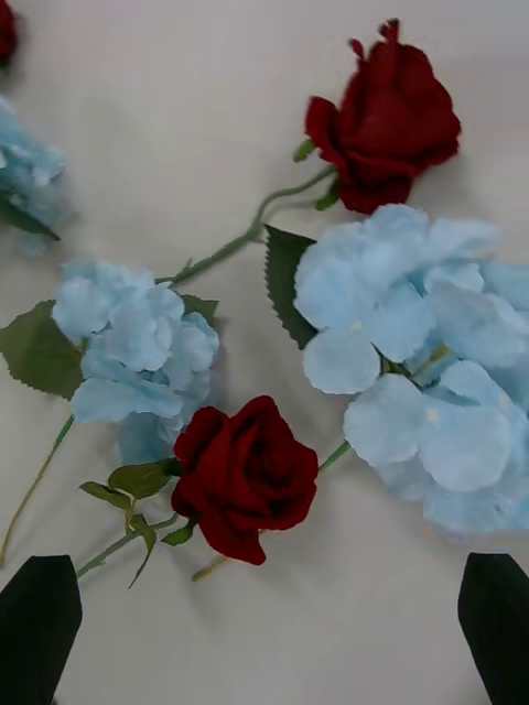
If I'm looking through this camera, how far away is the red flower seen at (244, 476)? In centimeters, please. The z-distance from the camera to the red flower seen at (244, 476) is 23.0cm.
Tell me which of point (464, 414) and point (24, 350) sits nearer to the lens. Between point (464, 414) and point (24, 350), the lens is nearest to point (464, 414).
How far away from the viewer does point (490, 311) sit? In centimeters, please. The depth of point (490, 311) is 17.6cm.
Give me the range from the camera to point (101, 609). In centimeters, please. The estimated depth of point (101, 609) from the camera is 34.0cm.
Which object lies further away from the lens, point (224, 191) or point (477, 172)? Given point (224, 191) and point (477, 172), the farther one from the lens is point (224, 191).
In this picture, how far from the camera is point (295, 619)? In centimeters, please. Looking through the camera, point (295, 619) is about 27.8cm away.
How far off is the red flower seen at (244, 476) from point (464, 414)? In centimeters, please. The distance separating point (464, 414) and the red flower seen at (244, 476) is roughly 11.5cm.
